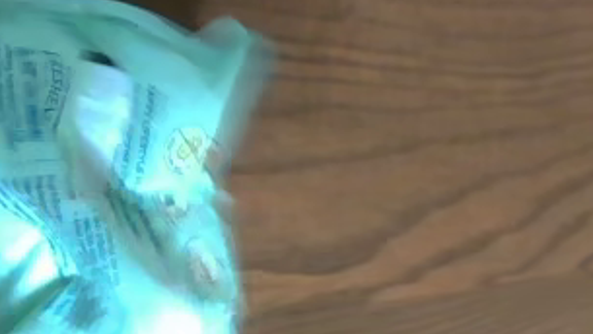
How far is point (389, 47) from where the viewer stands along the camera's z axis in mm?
228

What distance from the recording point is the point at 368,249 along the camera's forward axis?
0.230m

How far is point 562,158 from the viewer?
0.991ft

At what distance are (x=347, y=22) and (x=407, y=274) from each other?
97 mm

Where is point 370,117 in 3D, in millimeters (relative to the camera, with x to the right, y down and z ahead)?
(25, -17, 225)

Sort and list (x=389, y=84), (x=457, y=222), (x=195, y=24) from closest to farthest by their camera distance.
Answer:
(x=195, y=24) → (x=389, y=84) → (x=457, y=222)

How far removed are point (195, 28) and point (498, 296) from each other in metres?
0.183

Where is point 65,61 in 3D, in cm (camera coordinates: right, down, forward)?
(-4.7, -2.1, 12.9)

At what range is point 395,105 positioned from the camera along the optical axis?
0.232 m

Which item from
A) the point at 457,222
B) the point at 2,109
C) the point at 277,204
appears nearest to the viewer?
the point at 2,109

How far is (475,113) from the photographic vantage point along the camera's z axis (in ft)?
0.853

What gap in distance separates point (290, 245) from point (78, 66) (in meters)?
0.100

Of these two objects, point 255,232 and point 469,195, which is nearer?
point 255,232

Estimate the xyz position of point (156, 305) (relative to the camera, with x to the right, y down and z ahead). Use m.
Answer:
(-0.031, 0.031, 0.136)

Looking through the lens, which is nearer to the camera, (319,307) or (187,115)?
(187,115)

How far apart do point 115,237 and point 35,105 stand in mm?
32

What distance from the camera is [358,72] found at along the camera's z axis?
0.220m

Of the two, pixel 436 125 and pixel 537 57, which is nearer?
pixel 436 125

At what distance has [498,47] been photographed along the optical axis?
264 mm

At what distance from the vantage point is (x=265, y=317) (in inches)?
8.02

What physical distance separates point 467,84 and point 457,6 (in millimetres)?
30

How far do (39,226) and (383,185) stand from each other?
131 mm

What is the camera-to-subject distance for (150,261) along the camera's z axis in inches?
5.38
